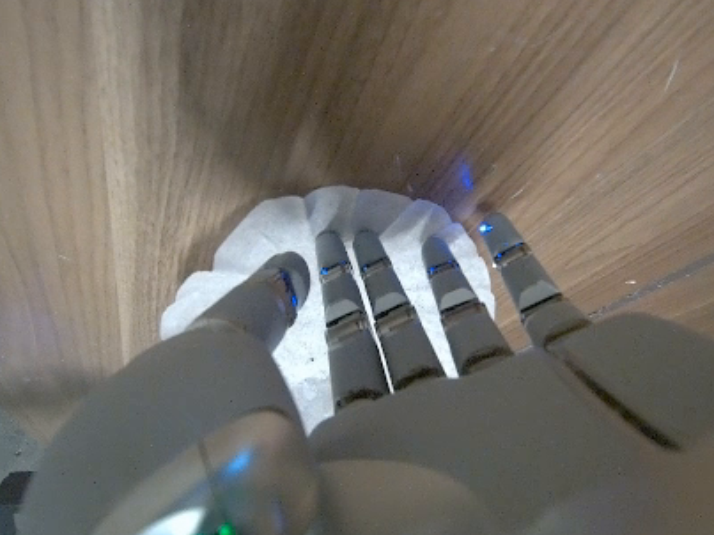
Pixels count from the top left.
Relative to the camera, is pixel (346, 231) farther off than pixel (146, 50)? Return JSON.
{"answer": true}

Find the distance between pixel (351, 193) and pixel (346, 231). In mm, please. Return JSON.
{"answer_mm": 15}

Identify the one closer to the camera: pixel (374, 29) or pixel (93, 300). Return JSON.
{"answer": "pixel (374, 29)"}

